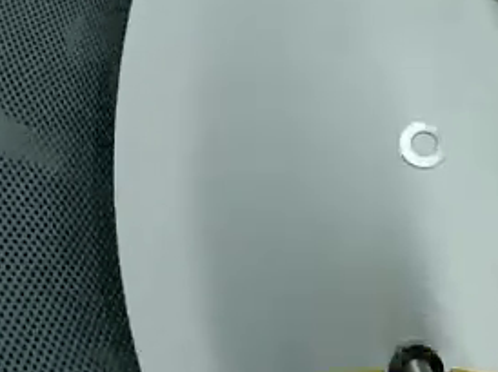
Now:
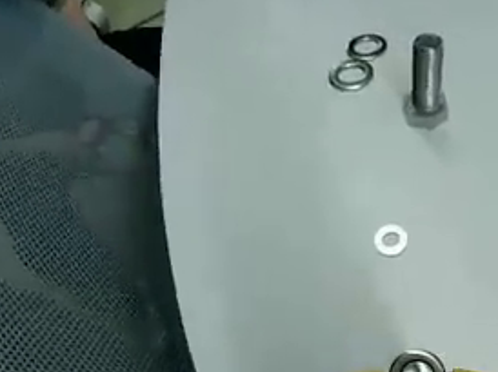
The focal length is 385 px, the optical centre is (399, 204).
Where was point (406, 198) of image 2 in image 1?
[459, 88]
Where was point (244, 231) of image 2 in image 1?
[222, 91]
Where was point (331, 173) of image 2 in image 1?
[360, 30]
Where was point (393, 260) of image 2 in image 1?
[424, 173]
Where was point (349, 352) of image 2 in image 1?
[334, 295]
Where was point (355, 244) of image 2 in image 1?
[374, 136]
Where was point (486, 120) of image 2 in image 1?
out of view
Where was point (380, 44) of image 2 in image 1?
out of view
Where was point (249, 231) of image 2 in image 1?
[229, 92]
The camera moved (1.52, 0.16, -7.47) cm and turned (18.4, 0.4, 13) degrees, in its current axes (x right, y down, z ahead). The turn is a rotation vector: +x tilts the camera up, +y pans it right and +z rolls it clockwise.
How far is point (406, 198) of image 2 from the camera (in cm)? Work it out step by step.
Same point in image 1: (459, 88)
Lens distortion: small
Corrected for the turn = (459, 88) rotated by (-18.4, -0.4, -13) degrees = (441, 204)
Shift in x = 441 - 406 = 35 px
Pixels from centre = 441 - 399 = 42 px
Depth = (focal length × move right - pixels from centre × move ahead) / shift = (385 × 1.52 - 42 × (-7.47)) / 35 = (585.2 - (-313.74)) / 35 = 898.94 / 35 = 25.7 cm
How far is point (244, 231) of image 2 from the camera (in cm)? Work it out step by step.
Same point in image 1: (222, 91)
Lens distortion: too large to triangulate
Depth ≈ 23.9 cm
